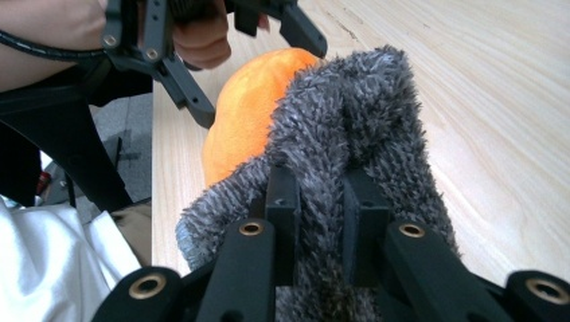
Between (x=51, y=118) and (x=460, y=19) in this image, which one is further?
(x=51, y=118)

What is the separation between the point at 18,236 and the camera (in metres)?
0.273

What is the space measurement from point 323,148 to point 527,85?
0.281 m

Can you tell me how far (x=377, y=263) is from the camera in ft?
0.234

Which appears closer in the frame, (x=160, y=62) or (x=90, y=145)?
(x=160, y=62)

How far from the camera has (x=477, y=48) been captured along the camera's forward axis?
0.304m

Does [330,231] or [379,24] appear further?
[379,24]

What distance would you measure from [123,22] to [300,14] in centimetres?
10.1

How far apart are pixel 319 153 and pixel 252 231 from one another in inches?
1.11

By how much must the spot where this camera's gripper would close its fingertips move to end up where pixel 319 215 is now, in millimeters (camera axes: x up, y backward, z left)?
(-8, 32, -1)

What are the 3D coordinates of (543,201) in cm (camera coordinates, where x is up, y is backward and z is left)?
(-2.7, -19.1, -17.0)

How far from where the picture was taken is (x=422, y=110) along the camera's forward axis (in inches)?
10.40

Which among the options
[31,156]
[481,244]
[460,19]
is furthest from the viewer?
[31,156]

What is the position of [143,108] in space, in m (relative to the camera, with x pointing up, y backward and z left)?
(0.295, -1.617, 0.787)

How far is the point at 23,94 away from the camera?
0.330 meters

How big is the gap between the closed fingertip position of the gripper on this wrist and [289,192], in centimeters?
3.6

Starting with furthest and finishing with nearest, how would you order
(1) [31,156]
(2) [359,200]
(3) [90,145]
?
(1) [31,156] → (3) [90,145] → (2) [359,200]

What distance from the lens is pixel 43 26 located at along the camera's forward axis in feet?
0.902

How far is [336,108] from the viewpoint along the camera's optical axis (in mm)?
75

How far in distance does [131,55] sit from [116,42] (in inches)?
0.40

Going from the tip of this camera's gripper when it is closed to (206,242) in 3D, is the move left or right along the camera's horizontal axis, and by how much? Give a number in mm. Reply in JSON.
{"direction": "left", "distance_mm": 30}

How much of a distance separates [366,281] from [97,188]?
53.7 centimetres

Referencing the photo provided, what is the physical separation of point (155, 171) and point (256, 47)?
21.9 centimetres

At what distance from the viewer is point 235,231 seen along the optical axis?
0.209ft

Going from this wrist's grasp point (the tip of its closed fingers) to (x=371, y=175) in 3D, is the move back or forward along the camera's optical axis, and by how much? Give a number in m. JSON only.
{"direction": "back", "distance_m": 0.023}

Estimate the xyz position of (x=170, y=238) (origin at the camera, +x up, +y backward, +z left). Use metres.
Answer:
(-0.061, -0.231, 0.091)

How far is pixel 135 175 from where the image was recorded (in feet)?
4.229
